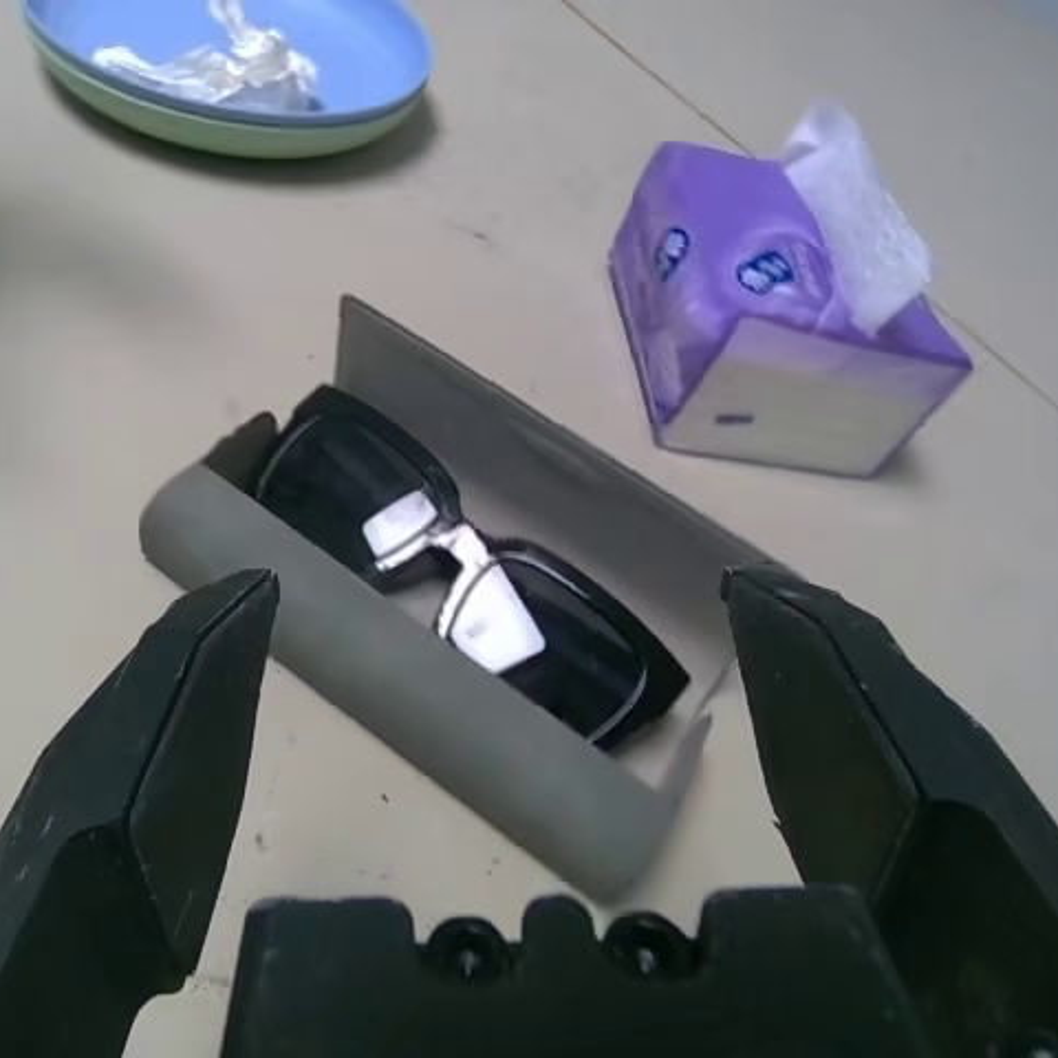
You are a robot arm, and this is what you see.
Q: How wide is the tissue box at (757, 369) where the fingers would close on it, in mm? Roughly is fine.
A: roughly 86 millimetres
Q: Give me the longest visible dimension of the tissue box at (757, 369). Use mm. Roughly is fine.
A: roughly 142 millimetres
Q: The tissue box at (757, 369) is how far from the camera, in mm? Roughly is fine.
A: roughly 296 millimetres
